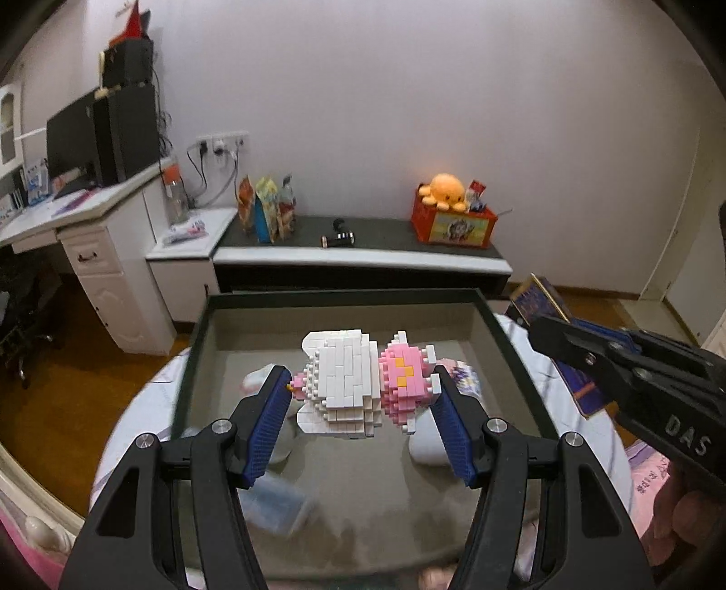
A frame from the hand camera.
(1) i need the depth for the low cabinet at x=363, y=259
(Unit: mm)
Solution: 979 millimetres
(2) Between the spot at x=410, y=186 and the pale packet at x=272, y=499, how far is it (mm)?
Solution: 1251 millimetres
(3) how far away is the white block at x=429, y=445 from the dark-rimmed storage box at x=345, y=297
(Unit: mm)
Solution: 154 millimetres
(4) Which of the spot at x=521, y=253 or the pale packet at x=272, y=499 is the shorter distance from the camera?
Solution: the pale packet at x=272, y=499
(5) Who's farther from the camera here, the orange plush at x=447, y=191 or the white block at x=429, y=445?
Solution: the orange plush
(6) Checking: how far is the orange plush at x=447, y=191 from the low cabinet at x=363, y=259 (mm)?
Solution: 427 millimetres
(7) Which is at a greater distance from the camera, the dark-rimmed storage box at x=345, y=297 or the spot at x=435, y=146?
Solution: the spot at x=435, y=146
